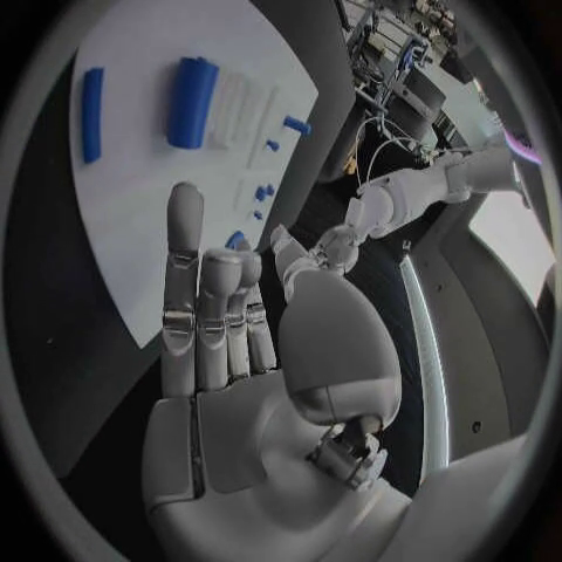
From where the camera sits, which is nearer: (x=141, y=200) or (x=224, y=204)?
(x=141, y=200)

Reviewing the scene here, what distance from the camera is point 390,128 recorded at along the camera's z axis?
811mm

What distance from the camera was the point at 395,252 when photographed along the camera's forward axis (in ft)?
8.166

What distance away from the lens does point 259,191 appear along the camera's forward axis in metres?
0.284

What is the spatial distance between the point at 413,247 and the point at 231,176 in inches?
132.32

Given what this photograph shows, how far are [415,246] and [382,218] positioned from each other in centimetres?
303.6

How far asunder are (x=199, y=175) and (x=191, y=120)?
8.2cm

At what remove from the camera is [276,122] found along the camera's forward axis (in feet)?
0.692

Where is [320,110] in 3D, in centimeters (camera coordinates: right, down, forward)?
(11.1, -34.3, 30.2)

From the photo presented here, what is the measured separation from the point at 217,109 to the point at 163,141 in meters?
0.063

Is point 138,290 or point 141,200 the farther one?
point 138,290

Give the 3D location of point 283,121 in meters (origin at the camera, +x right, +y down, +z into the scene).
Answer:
(0.014, -0.222, 0.222)

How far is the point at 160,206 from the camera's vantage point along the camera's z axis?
0.139 m

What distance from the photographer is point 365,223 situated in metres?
0.332

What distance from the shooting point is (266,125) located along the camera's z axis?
19.9cm

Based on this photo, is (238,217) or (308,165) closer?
(238,217)

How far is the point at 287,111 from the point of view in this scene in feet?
0.697
